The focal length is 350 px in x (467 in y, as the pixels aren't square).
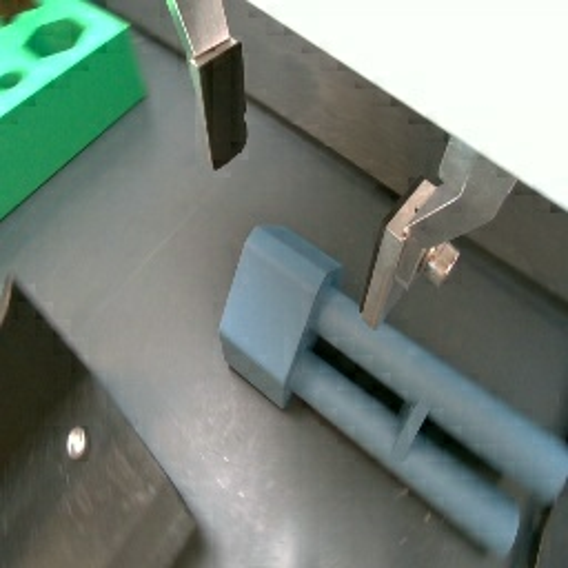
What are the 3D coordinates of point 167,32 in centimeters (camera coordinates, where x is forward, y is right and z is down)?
(36.3, -11.6, -20.0)

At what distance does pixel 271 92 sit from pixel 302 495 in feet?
0.796

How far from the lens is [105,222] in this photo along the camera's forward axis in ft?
0.863

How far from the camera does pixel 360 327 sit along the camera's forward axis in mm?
158

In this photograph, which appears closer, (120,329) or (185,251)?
(120,329)

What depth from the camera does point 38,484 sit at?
175 mm

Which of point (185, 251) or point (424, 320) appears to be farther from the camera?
point (185, 251)

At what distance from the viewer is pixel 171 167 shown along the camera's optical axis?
0.943 ft

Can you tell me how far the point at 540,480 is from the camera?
134 mm

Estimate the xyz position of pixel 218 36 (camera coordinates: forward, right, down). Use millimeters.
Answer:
(130, -22, -70)

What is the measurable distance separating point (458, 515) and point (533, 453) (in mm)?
39

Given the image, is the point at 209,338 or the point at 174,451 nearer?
the point at 174,451

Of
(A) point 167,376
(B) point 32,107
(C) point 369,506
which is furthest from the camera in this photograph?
(B) point 32,107

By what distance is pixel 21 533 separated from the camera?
16.6cm

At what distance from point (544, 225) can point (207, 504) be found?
229 millimetres

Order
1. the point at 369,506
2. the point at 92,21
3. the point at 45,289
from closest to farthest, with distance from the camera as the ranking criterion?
the point at 369,506 → the point at 45,289 → the point at 92,21

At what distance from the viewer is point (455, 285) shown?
226 mm

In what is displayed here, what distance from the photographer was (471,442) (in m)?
0.144

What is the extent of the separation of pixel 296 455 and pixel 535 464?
4.13 inches

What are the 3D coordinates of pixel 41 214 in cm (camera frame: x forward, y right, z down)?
(27.0, -18.6, -4.1)

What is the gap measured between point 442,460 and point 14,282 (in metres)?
0.201

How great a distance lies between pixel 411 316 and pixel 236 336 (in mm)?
113

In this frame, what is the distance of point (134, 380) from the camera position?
20.6cm
